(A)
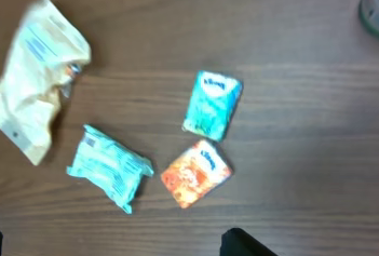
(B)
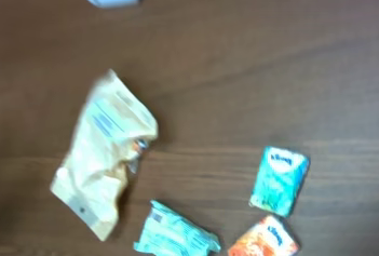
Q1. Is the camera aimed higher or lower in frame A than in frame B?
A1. lower

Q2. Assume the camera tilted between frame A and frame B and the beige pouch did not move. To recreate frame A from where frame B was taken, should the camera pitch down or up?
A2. down

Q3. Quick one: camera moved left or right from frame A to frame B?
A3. left

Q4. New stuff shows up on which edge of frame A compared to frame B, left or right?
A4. right

